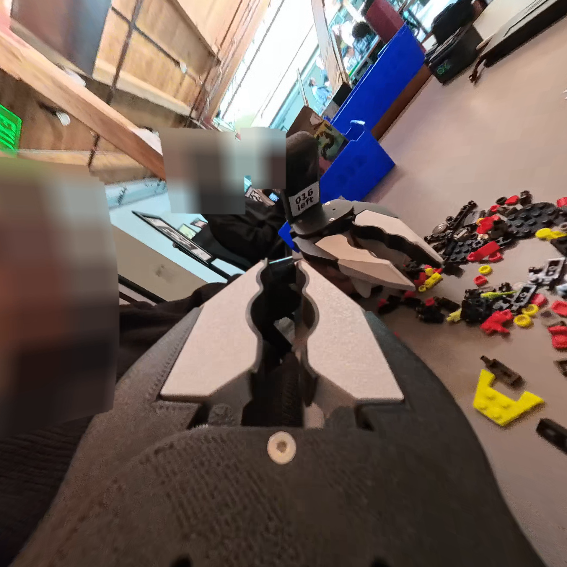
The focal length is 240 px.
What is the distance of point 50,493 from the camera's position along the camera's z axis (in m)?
0.221

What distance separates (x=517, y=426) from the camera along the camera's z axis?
0.131m

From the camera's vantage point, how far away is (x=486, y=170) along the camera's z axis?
262 millimetres

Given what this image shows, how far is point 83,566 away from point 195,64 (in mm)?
6729

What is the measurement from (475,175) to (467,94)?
0.251 m

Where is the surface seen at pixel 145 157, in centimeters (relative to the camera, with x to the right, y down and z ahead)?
(-104.1, -95.4, 179.8)

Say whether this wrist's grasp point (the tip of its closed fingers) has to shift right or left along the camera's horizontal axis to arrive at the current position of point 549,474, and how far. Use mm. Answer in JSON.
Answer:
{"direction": "right", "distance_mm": 127}

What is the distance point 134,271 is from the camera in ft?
12.343

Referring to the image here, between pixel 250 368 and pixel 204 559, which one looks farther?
pixel 250 368

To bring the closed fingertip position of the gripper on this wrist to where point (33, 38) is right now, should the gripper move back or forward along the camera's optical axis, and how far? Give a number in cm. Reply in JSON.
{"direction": "forward", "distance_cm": 167.7}

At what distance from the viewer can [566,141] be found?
203mm

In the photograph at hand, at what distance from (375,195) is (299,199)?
28.6cm

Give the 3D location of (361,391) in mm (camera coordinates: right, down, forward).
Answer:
(21, 29, 65)

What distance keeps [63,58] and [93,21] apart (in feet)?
2.460

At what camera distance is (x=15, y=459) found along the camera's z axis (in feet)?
0.769

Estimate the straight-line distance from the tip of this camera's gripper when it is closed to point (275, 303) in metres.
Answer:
0.270

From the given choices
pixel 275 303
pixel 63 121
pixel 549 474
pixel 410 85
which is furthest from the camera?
pixel 63 121

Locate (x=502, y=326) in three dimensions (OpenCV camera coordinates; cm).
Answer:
(15.2, 3.0, 16.5)

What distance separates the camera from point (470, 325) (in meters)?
0.183

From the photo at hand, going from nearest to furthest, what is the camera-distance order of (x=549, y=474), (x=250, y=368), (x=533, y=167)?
(x=250, y=368)
(x=549, y=474)
(x=533, y=167)

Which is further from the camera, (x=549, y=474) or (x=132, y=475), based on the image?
(x=549, y=474)

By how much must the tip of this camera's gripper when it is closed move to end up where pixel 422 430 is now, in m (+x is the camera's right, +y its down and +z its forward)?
(0.033, 0.049, -0.096)

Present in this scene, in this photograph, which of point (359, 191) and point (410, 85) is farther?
point (410, 85)

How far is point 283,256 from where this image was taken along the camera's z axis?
4.155 ft

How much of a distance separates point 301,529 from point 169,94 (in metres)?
6.323

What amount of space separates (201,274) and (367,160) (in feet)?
13.197

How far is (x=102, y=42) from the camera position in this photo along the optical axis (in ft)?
9.506
